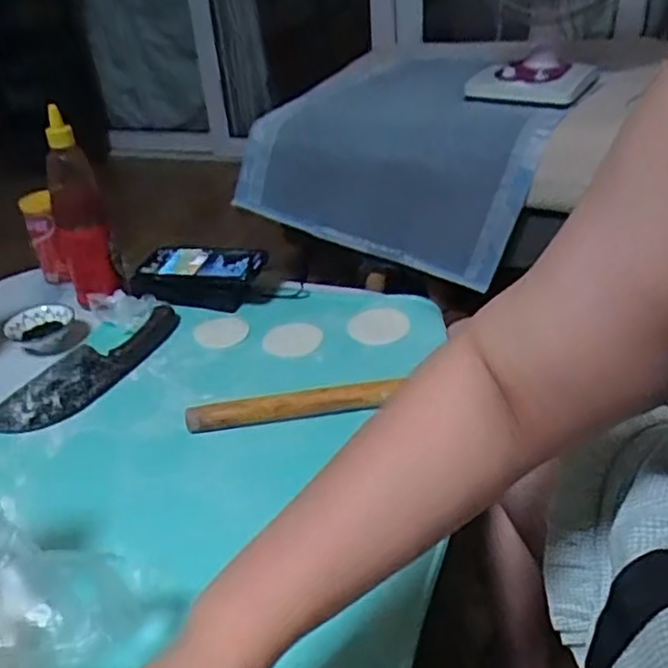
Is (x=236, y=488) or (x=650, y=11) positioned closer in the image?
(x=236, y=488)

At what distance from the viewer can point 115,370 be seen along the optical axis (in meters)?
0.79

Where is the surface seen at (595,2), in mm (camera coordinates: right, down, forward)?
(691, -878, 1820)

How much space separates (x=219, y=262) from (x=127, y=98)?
190.1 cm

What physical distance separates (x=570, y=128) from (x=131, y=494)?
1.18 meters

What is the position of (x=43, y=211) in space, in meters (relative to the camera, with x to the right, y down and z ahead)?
(-0.395, -0.167, 0.935)

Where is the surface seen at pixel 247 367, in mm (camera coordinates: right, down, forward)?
(-99, 38, 786)

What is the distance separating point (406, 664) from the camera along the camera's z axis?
0.49 meters

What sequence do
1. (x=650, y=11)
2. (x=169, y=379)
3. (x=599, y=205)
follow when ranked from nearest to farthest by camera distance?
(x=599, y=205)
(x=169, y=379)
(x=650, y=11)

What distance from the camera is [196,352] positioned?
0.81m

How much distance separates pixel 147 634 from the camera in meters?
0.50

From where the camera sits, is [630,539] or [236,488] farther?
[236,488]

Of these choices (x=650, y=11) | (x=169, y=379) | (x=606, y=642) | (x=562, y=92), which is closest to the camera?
(x=606, y=642)

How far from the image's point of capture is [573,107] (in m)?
1.44

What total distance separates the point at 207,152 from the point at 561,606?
97.43 inches

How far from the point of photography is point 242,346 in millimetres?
821

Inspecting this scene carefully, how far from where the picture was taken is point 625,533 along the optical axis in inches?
15.89

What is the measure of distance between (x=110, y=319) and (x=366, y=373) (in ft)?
1.10

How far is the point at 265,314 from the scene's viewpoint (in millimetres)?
887

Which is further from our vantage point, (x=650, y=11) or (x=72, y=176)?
(x=650, y=11)

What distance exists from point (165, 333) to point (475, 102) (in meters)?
1.02

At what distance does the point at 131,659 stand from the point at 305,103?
4.283ft

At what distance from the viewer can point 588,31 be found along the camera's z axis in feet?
6.28
